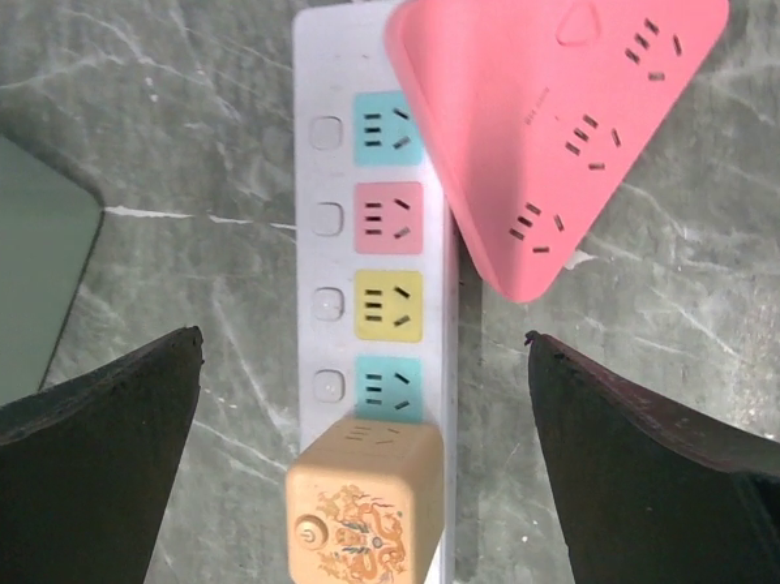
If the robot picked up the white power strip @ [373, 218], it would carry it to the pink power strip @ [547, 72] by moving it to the right in the frame.
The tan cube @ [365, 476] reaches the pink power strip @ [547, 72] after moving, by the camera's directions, 71 millimetres to the right, 158 millimetres up and 0 millimetres back.
